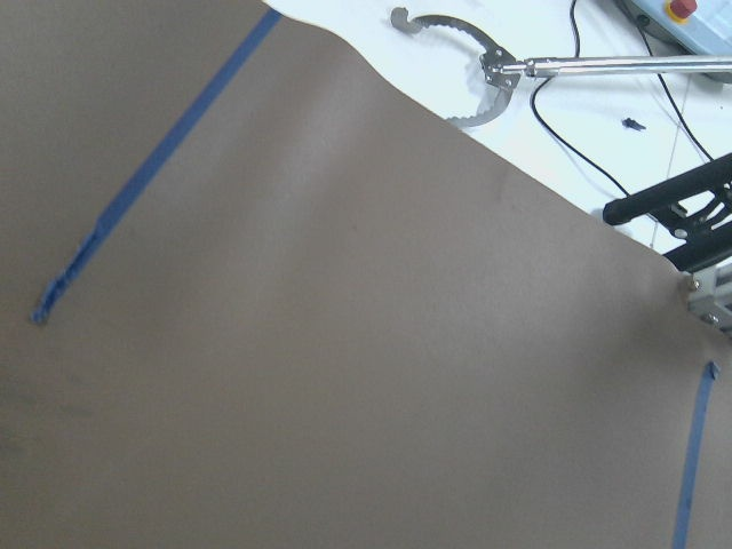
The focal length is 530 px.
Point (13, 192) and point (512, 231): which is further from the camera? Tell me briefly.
From the camera's viewpoint, the farther of point (13, 192) and point (512, 231) is point (512, 231).
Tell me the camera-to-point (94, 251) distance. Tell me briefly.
The range from the camera to point (94, 251) is 29 cm.
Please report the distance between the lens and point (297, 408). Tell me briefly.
The distance between the lens and point (297, 408) is 29 cm.
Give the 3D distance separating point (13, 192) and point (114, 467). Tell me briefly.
Measured in 3D, the distance from point (13, 192) to point (114, 467) is 16 cm.
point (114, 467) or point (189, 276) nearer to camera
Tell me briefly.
Comparing point (114, 467) and point (189, 276), the smaller distance from the camera belongs to point (114, 467).
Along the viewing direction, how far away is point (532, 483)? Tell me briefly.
The distance from the camera to point (532, 483) is 32 cm.
